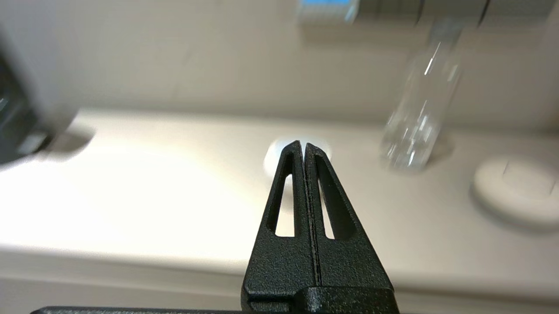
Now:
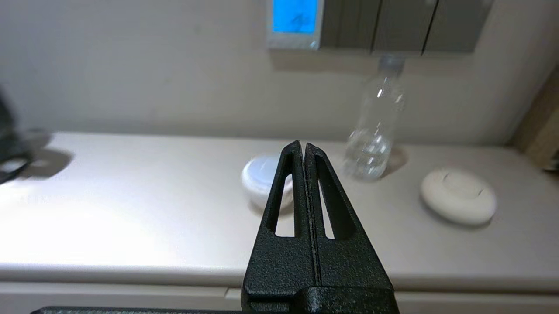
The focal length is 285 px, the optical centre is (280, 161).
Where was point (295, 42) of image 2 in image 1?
[330, 11]
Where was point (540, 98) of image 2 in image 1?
out of view
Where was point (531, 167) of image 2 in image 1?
out of view
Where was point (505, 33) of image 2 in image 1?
out of view
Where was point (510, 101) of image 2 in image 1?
out of view
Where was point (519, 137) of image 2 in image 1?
out of view
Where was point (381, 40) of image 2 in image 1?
[431, 7]
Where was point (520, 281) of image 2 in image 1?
out of view
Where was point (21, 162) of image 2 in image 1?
[43, 140]
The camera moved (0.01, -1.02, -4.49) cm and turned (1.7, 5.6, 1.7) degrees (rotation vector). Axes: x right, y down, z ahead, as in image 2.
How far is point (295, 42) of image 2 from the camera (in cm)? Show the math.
In image 1: (330, 11)
Lens distortion: small
Corrected for the turn = (330, 11) rotated by (-1.7, -5.6, -1.7) degrees = (297, 22)
Shift in y = 22 - 42 = -20 px
Pixels from centre = 22 - 161 = -139 px
Depth = (focal length * move down - pixels from centre * move ahead) / shift = (285 * (-1.02) - (-139) * (-4.49)) / (-20) = (-290.7 - 624.11) / (-20) = -914.81 / (-20) = 45.7 cm
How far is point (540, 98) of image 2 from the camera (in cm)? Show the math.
In image 1: out of view, so can't triangulate
Estimated depth ~ 49.9 cm
